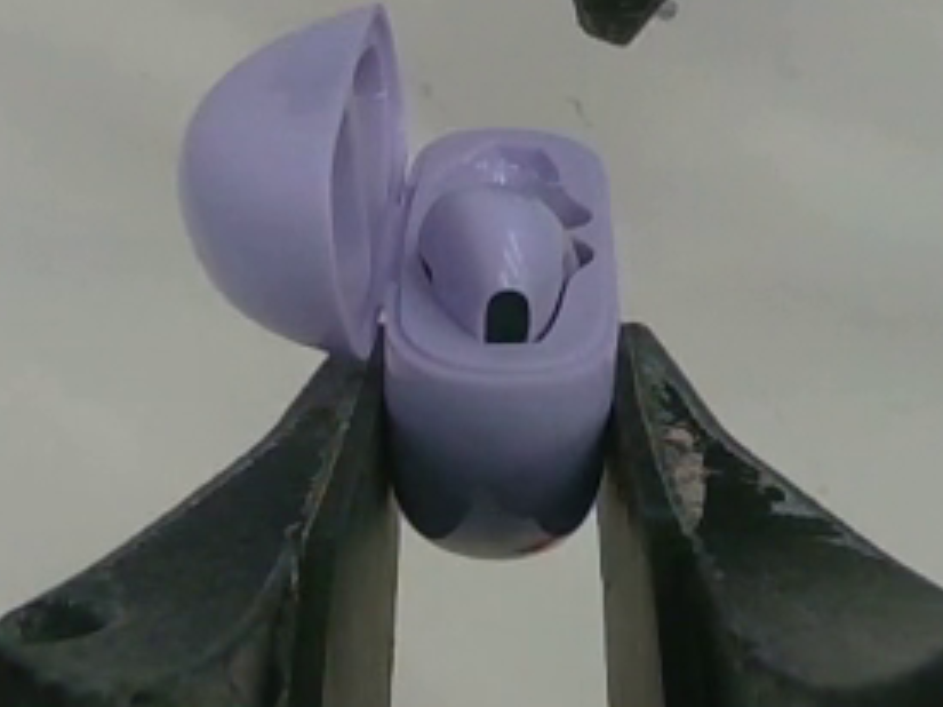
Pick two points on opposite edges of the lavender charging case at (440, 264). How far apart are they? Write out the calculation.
True span ~ 4.6 cm
Endpoints: (264, 49), (597, 454)
Span in pixels = sqrt((597 - 264)**2 + (454 - 49)**2) = 524 px
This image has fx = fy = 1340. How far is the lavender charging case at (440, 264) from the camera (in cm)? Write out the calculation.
Depth = focal length * true span / span in pixels = 1340 * 4.6 / 524 = 11.8 cm
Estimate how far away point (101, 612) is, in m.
0.075
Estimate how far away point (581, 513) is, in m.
0.118
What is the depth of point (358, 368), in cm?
12.3
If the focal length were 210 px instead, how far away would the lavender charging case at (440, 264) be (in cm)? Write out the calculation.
Depth = focal length * true span / span in pixels = 210 * 4.6 / 524 = 1.8 cm
